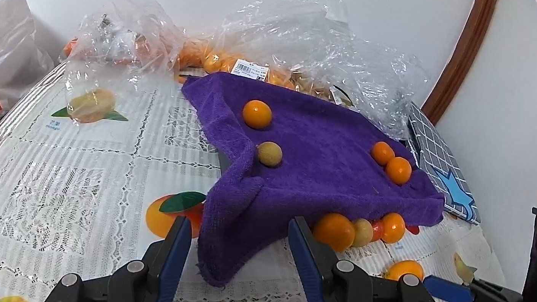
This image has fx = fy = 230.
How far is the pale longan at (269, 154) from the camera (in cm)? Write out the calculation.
Physical size ≈ 2.5 cm
Edges: (269, 141), (269, 167)
Apparent size = 167 − 141 = 26 px
Depth = focal length × physical size ÷ apparent size = 230 × 2.5 ÷ 26 = 22.1 cm
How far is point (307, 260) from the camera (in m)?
0.084
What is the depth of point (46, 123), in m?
0.174
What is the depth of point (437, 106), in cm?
55.7
